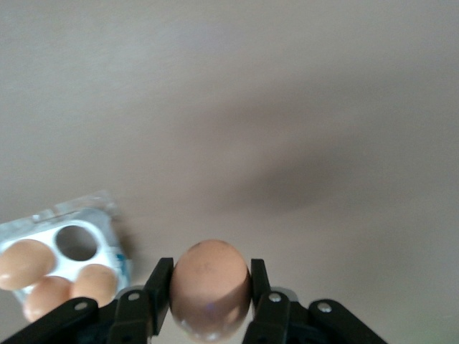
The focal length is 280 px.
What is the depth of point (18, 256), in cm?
23.9
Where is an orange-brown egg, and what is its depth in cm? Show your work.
Position in the image: (27, 259)
Opposite edges: (27, 239), (27, 285)
Size in the image = 285 - 239 = 46 px
Actual size ≈ 4.0 cm
Depth = focal length × actual size / size in the image = 280 × 4.0 / 46 = 24.3 cm
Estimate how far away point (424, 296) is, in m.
0.357
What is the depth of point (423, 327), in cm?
37.4
